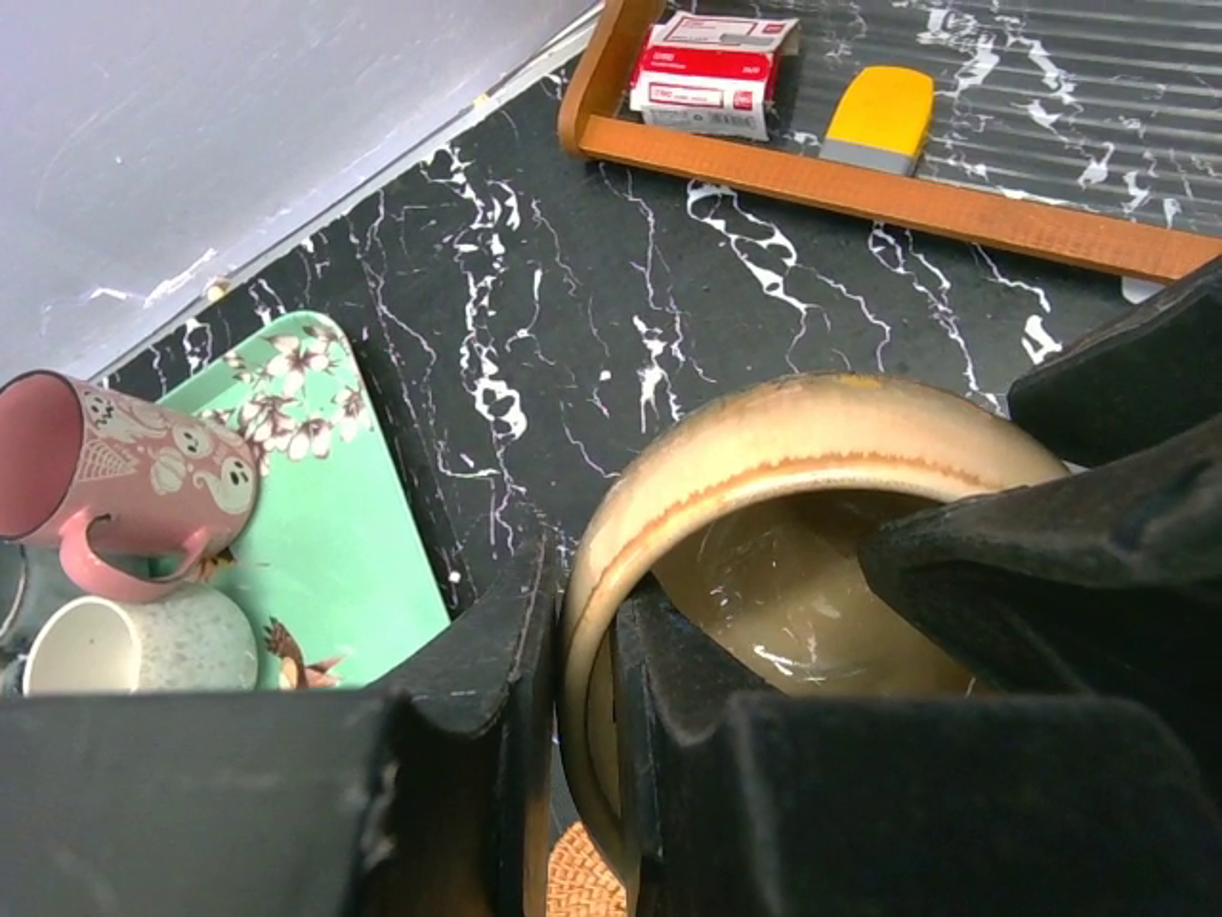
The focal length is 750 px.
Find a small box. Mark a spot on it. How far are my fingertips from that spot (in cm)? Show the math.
Where the fingertips would meet: pixel (587, 559), depth ≈ 14.9 cm
Small box: pixel (707, 67), depth ≈ 37.3 cm
Forward = object depth − fingertip depth = 37.3 − 14.9 = 22.4 cm
Right of the fingertips ≈ 5.7 cm
Down from the fingertips ≈ -21.7 cm
Total distance = √(forward² + right² + down²) = √(22.4² + 5.7² + (-21.7)²) = 31.7 cm
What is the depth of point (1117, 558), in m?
0.068
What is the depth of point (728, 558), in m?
0.159
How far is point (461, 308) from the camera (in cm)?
44.2
